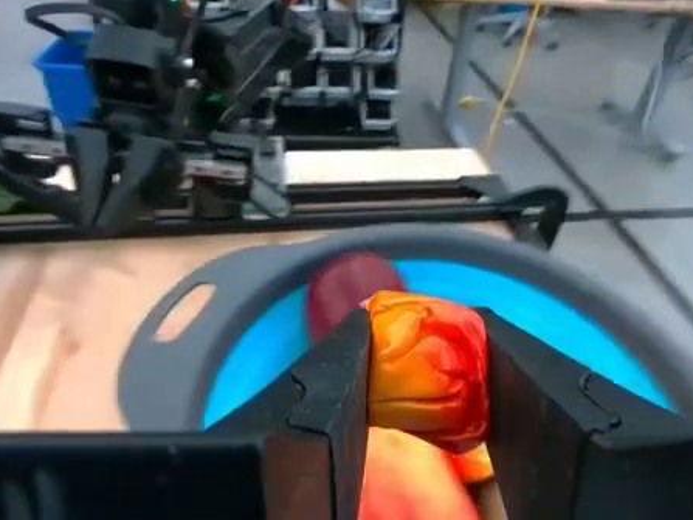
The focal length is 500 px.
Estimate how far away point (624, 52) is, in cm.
408.2
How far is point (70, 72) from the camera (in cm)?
192.1
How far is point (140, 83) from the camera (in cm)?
35.1
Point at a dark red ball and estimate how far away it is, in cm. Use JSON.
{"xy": [360, 273], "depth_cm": 21.2}
